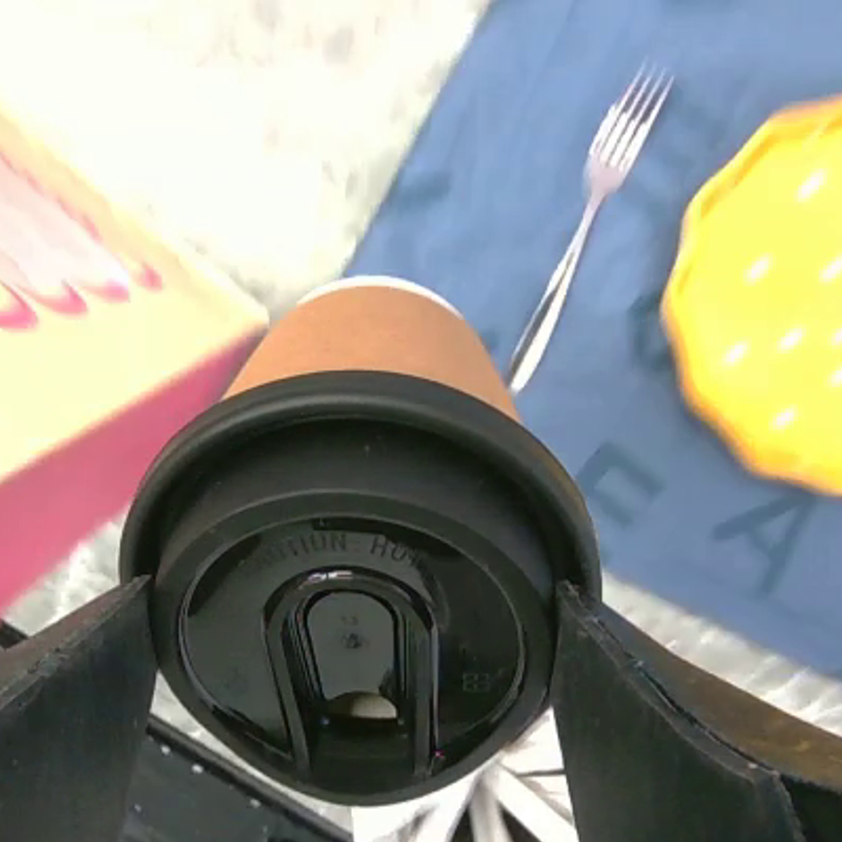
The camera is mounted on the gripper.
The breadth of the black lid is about 7.8cm.
